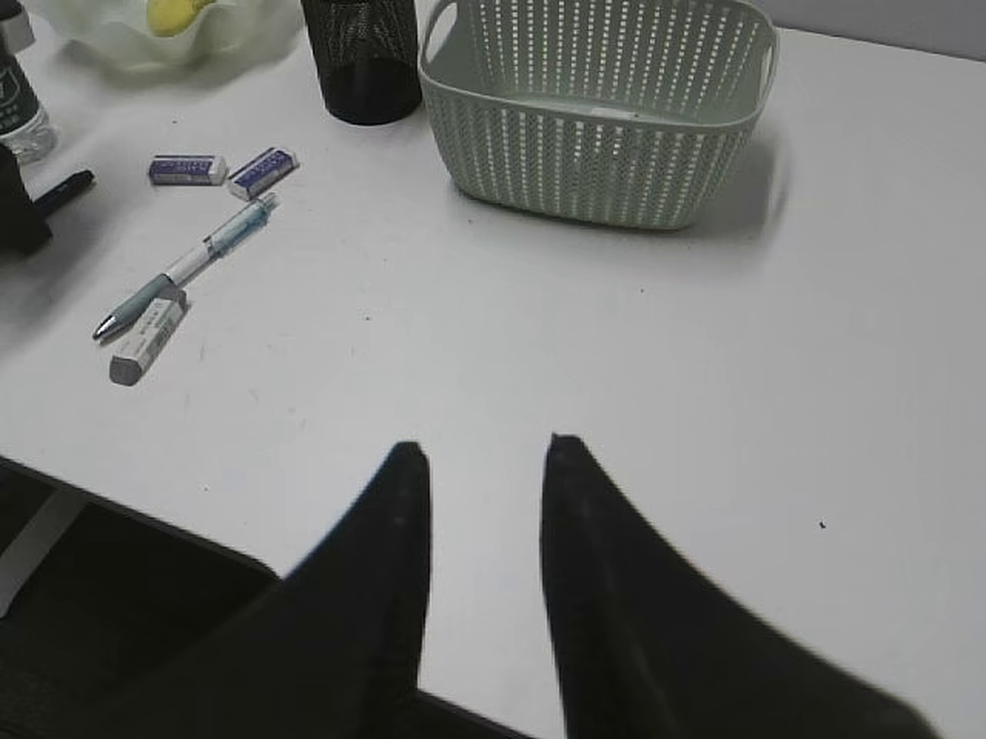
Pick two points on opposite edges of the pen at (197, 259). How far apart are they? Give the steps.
Real span ≈ 14.3 cm
Edges: (94, 339), (276, 199)
Apparent span = sqrt((276 - 94)^2 + (339 - 199)^2) = 230 px
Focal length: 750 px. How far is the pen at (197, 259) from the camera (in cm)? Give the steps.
Distance from the camera = focal length * real span / apparent span = 750 * 14.3 / 230 = 46.6 cm
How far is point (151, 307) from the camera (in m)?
0.440
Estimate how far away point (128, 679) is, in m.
0.959
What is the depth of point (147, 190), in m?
0.517
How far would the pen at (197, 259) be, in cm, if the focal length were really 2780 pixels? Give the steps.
Distance from the camera = focal length * real span / apparent span = 2780 * 14.3 / 230 = 172.8 cm
